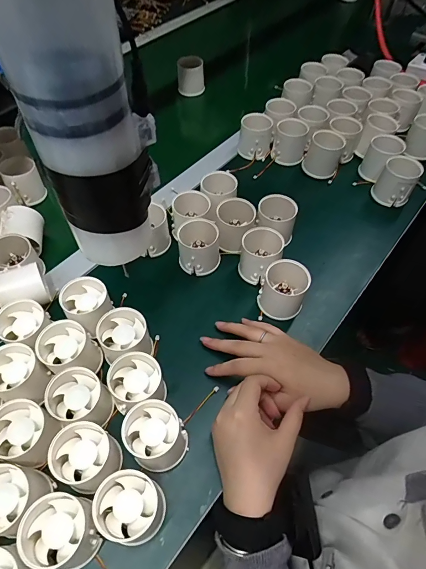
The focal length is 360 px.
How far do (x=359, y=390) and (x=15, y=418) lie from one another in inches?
13.18

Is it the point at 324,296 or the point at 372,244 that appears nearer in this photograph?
the point at 324,296

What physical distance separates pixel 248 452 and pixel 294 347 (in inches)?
4.94

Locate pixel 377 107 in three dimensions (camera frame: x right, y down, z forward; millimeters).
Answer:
(269, -286, 620)

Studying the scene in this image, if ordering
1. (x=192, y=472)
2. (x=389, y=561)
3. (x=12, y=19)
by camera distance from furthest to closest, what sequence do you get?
(x=192, y=472)
(x=389, y=561)
(x=12, y=19)

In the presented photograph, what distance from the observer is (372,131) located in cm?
58.3

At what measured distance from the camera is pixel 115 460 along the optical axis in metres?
0.325

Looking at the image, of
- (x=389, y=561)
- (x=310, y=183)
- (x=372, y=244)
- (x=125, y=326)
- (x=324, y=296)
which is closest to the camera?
(x=389, y=561)

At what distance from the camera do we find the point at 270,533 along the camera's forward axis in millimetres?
279

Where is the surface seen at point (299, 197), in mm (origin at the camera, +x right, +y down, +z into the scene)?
(139, -138, 598)

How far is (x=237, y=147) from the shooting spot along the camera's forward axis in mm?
634

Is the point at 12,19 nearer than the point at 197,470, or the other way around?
the point at 12,19

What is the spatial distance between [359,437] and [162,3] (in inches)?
46.99

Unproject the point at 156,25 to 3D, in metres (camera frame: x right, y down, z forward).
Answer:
(-0.147, -0.655, 0.969)

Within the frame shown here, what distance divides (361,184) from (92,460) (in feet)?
1.770

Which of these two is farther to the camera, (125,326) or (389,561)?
(125,326)

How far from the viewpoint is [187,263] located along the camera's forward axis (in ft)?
1.518

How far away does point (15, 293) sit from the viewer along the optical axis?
0.399 meters

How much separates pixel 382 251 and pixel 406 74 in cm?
38.6

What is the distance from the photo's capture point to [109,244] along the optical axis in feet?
0.851

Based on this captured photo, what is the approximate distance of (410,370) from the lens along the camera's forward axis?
119.0cm

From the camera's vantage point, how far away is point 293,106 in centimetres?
62.8

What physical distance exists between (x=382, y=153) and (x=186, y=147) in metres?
0.679
